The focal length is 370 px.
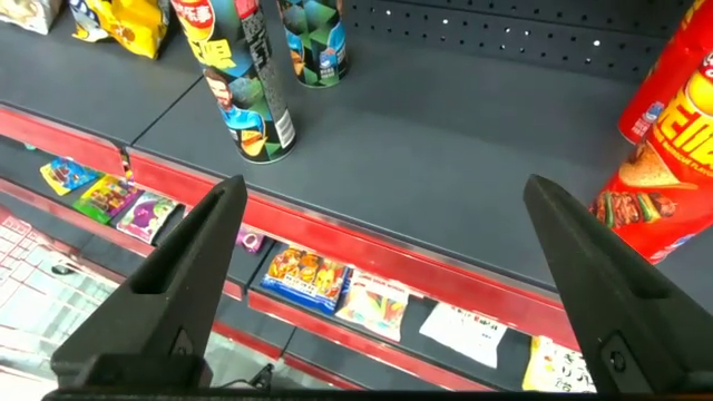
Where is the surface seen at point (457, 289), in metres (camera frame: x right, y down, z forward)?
(0.087, 0.076, 0.312)

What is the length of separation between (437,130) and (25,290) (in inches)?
57.37

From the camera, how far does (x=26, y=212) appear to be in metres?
1.06

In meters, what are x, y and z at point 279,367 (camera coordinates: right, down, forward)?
(-0.215, 0.473, 1.037)

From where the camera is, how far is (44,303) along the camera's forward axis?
3.984 ft

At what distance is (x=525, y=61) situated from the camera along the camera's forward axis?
457 mm

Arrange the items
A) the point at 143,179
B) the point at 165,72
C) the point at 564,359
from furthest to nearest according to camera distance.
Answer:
the point at 564,359 → the point at 165,72 → the point at 143,179

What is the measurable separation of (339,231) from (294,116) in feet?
0.52

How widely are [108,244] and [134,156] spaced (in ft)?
3.40

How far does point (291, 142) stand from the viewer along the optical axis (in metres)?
0.38

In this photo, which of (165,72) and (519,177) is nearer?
(519,177)

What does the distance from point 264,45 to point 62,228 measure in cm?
127.1

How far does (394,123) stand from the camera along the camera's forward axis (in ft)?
1.33

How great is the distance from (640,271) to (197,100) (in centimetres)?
48.6

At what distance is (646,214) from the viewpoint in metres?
0.23

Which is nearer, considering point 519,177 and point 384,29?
point 519,177

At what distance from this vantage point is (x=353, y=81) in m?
0.45

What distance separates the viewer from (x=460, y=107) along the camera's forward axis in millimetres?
413

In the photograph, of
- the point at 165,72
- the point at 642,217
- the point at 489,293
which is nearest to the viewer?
the point at 642,217

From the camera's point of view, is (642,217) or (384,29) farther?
(384,29)

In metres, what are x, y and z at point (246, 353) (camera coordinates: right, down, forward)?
(-0.317, 0.450, 1.073)

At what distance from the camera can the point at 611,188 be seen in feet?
0.86

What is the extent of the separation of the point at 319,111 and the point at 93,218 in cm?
73.9
